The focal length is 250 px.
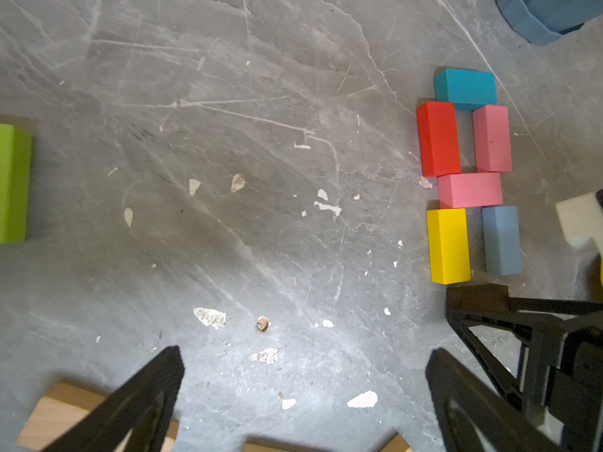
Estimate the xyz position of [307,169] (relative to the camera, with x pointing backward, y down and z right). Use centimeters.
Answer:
(-19.9, -4.2, 0.5)

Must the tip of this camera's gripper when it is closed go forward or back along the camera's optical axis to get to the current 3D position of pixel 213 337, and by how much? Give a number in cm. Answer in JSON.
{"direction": "forward", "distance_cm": 7.9}

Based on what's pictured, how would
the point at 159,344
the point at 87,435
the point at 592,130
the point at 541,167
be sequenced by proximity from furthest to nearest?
1. the point at 592,130
2. the point at 541,167
3. the point at 159,344
4. the point at 87,435

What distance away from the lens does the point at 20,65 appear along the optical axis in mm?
147

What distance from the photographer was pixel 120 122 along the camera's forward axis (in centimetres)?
16.2

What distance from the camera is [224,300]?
17.9 centimetres

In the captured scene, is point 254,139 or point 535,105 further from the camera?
point 535,105

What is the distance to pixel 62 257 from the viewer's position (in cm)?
15.2

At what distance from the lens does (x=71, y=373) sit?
0.15 meters

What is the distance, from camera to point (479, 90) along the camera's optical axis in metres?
0.24

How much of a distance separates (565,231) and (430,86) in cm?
16.4

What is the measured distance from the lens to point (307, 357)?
19.5cm

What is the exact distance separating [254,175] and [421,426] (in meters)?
0.24

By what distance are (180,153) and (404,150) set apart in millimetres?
185

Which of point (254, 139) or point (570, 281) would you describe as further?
point (570, 281)

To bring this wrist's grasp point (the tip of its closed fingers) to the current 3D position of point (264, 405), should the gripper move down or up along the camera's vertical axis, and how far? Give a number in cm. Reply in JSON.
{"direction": "down", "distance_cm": 7.3}

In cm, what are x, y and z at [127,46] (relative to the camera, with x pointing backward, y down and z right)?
(-16.4, -11.2, -11.6)

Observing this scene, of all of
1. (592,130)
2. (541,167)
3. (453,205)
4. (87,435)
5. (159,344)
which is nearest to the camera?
(87,435)

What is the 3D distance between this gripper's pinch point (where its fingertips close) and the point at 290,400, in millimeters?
119

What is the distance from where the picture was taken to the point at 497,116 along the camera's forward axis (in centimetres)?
24.3

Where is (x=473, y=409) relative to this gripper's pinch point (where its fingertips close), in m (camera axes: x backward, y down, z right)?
(0.028, -0.002, 0.046)

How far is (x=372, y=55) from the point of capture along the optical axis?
0.22m

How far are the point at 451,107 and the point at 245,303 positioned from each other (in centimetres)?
23.6

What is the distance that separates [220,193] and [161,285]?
69 mm

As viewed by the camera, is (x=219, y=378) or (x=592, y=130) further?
(x=592, y=130)

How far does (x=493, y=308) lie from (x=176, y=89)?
0.29 metres

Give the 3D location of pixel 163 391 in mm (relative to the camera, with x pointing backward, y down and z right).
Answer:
(-90, 54, -48)
